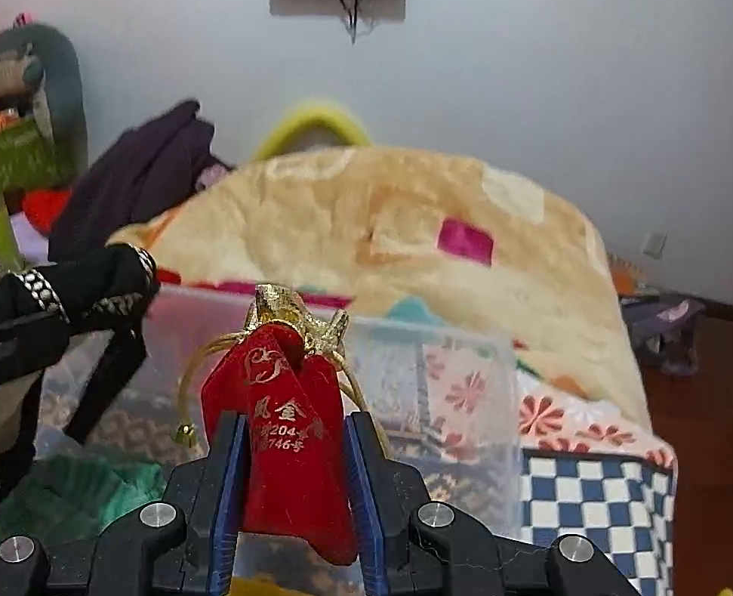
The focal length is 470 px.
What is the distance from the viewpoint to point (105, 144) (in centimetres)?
153.4

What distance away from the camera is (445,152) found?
4.823 ft

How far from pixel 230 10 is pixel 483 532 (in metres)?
1.591

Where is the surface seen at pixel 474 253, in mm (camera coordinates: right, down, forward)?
(157, -64, 663)

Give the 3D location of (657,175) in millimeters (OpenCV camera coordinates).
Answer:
(1060, -435, 1399)

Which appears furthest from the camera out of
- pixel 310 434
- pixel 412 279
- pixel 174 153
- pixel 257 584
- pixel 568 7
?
pixel 568 7

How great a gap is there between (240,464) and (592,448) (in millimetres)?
221

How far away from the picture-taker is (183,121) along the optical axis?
87.9cm

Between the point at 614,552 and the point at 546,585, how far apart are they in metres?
0.172

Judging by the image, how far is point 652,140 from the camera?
4.373ft

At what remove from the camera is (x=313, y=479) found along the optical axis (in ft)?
0.355

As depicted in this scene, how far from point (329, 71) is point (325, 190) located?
0.832 metres

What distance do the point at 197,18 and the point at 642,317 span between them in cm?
167.5

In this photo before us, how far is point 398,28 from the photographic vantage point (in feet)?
4.150

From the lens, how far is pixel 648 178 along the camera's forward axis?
1410 millimetres

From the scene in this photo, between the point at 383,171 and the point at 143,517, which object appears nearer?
the point at 143,517

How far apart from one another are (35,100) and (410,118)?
4.349 ft

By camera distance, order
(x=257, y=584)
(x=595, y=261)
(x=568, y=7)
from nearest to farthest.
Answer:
(x=257, y=584) → (x=595, y=261) → (x=568, y=7)

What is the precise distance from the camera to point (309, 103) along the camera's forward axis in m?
1.421

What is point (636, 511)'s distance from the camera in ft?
0.665

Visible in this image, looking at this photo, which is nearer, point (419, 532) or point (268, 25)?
point (419, 532)

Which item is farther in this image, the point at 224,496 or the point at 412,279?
the point at 412,279

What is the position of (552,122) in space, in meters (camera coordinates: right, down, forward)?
(0.626, -0.565, 1.369)
